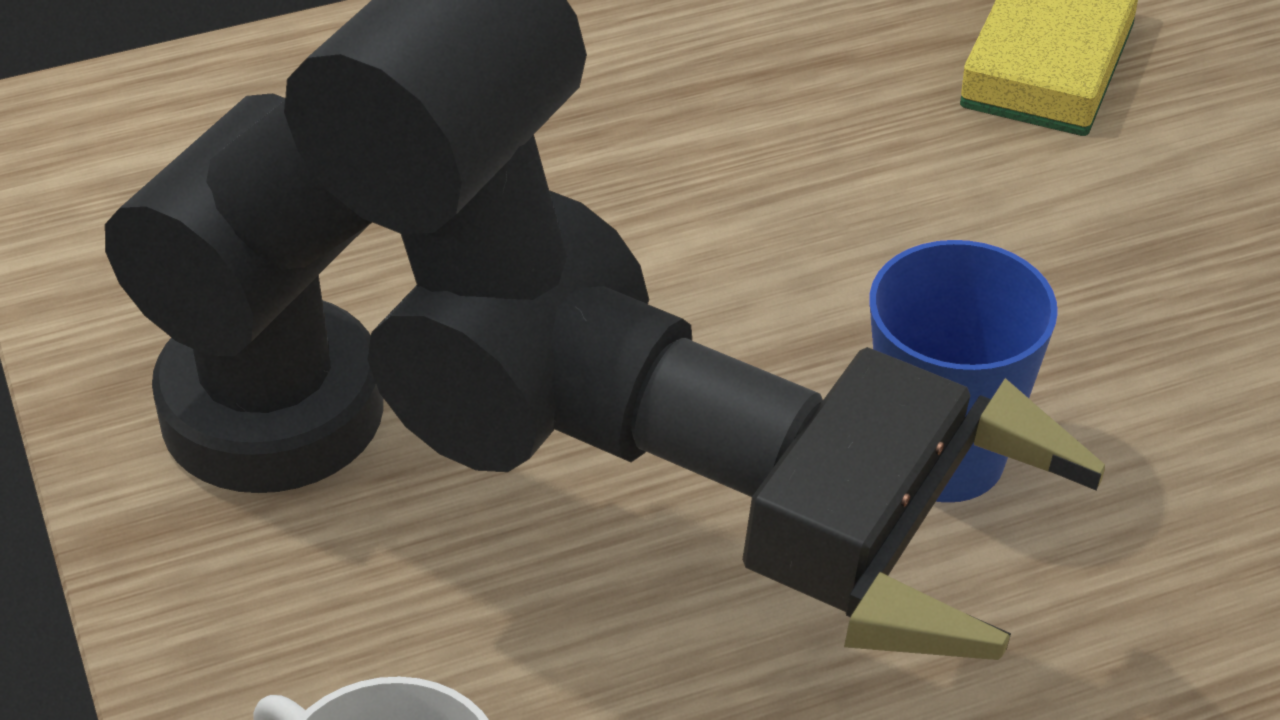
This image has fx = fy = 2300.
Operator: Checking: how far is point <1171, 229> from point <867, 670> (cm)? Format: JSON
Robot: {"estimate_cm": 34.2}
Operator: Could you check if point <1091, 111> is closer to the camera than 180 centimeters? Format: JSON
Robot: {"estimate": true}
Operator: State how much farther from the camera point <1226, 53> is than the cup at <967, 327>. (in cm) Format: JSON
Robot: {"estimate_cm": 23.7}
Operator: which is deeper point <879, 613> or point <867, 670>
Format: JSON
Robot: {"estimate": "point <867, 670>"}
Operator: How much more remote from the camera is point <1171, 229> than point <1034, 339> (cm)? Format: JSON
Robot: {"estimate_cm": 16.5}
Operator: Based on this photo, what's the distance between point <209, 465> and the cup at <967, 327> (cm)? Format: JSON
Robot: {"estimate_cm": 36.3}
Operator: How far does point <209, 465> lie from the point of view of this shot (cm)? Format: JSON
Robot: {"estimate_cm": 107.8}
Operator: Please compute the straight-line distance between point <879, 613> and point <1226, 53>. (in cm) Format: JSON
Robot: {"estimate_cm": 60.0}
